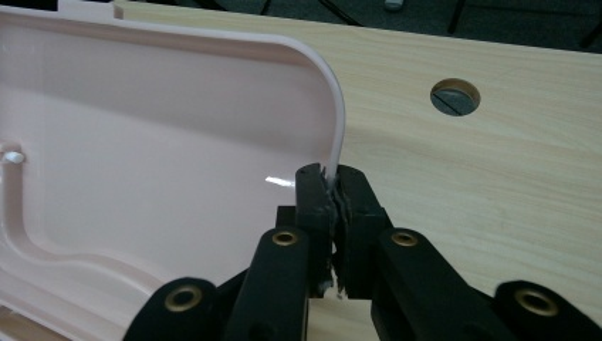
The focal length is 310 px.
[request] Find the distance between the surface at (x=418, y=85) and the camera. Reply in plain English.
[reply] 33.9 cm from the camera.
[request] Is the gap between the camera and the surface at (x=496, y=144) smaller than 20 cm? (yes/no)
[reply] no
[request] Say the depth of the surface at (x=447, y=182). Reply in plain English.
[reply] Its depth is about 28.9 cm.
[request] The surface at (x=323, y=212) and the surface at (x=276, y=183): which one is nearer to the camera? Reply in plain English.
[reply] the surface at (x=323, y=212)
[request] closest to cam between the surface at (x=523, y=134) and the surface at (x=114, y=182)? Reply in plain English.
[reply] The surface at (x=114, y=182) sits closer.
